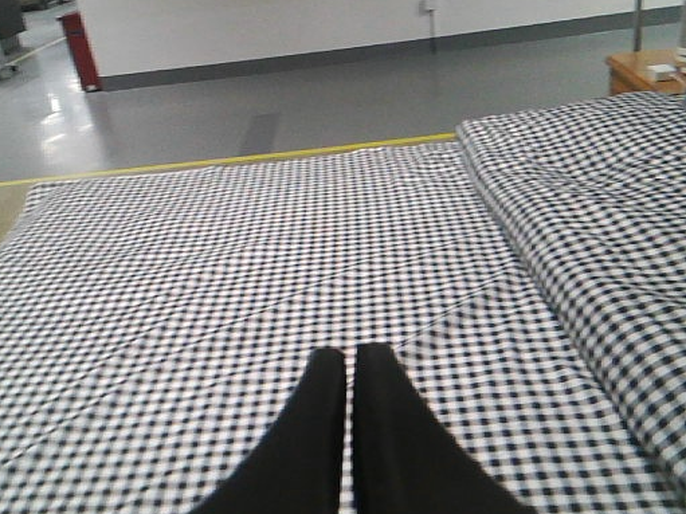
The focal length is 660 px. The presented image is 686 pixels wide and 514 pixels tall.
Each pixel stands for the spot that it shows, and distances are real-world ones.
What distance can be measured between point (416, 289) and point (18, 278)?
736 millimetres

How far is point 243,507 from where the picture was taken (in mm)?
71

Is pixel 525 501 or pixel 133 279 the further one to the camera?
pixel 133 279

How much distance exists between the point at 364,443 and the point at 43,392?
0.914 metres

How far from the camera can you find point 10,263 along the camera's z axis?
1297 mm

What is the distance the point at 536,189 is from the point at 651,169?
0.190 m

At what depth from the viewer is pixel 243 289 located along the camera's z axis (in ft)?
3.533

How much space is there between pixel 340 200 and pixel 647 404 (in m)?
0.788

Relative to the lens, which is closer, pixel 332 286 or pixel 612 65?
pixel 332 286

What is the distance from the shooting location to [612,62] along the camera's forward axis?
202.2cm

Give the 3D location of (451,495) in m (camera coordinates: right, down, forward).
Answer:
(0.012, 0.026, 0.074)

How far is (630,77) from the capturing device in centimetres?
190.3

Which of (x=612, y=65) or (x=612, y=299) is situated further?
(x=612, y=65)

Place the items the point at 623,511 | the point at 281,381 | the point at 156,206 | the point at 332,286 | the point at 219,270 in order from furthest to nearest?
the point at 156,206
the point at 219,270
the point at 332,286
the point at 281,381
the point at 623,511

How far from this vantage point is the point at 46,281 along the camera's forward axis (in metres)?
1.206

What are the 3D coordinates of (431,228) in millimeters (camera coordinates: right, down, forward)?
(157, -50, 1175)

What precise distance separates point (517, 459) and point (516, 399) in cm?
9.1

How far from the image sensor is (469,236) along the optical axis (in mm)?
1129

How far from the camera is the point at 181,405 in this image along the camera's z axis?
83.8cm

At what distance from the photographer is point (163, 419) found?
82.1cm

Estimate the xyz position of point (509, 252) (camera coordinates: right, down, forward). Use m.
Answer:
(0.266, -0.006, 1.061)

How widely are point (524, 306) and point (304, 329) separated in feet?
1.018

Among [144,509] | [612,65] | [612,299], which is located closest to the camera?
[144,509]
